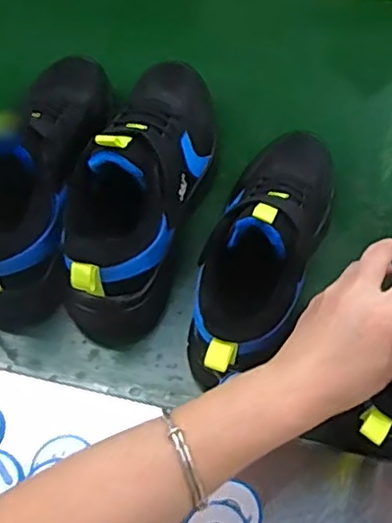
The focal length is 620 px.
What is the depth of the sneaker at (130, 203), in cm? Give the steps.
Edges: (183, 62), (85, 335)
Real size parallel to the image plane ≈ 26.7 cm
Size in the image = √((183 - 85)² + (335 - 62)²) = 290 px
Distance = focal length · real size / size in the image = 620 · 26.7 / 290 = 57.1 cm
